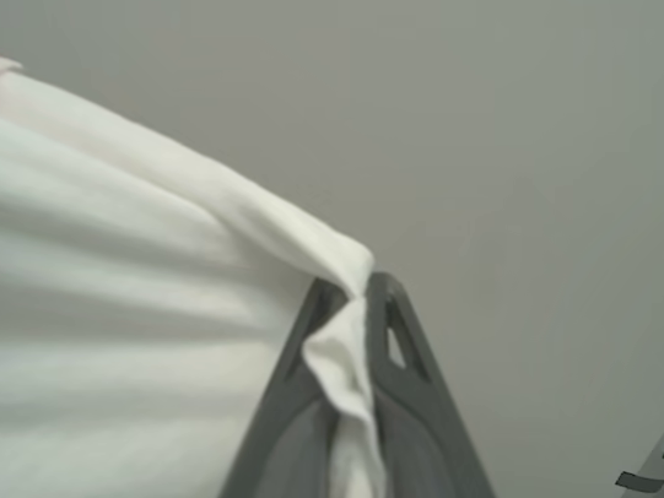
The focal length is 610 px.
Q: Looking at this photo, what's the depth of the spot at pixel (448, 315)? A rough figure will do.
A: 56 centimetres
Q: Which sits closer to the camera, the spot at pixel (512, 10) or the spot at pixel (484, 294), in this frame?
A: the spot at pixel (512, 10)
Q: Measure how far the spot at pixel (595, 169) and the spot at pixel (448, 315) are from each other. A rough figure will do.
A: 18 centimetres
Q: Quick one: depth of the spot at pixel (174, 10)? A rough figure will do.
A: 48 centimetres
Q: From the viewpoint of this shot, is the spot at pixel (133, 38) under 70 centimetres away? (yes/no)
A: yes
